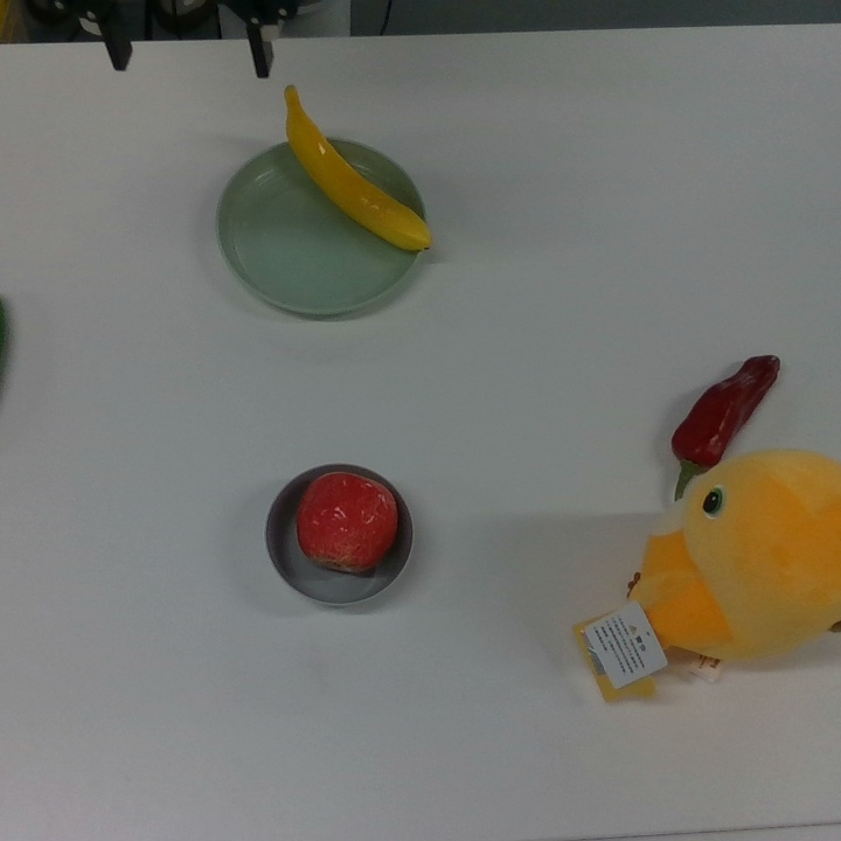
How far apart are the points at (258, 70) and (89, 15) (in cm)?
10.4
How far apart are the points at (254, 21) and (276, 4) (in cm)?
1.9
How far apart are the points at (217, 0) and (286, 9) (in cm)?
3.9
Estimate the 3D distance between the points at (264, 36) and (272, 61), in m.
0.018
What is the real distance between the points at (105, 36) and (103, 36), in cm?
0.1
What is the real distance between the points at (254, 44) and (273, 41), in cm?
1.5
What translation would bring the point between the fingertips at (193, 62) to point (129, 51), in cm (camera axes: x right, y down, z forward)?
-4.2, -0.9, 0.6
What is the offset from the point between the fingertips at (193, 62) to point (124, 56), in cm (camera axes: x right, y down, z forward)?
-4.4, -0.4, 0.2
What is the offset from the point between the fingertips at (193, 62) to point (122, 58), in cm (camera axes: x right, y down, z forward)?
-4.4, -0.1, -0.4
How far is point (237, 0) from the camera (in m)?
0.595
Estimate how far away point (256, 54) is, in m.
0.628
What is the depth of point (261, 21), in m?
0.605
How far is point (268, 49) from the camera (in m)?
0.628
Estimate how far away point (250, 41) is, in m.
0.619
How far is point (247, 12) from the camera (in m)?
0.601
